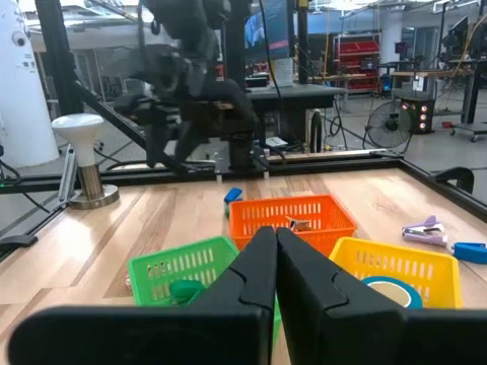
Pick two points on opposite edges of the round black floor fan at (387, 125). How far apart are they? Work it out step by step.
Real size ~ 48.7 cm
Endpoints: (367, 123), (412, 129)
Apparent size = sqrt((412 - 367)**2 + (129 - 123)**2) = 45 px
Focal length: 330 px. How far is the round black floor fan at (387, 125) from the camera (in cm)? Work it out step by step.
Distance = focal length * real size / apparent size = 330 * 48.7 / 45 = 357.1 cm
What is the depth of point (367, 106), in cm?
403.7
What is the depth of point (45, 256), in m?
0.484
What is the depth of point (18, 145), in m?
3.287
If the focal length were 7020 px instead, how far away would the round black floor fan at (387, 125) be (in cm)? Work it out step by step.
Distance = focal length * real size / apparent size = 7020 * 48.7 / 45 = 7597.2 cm
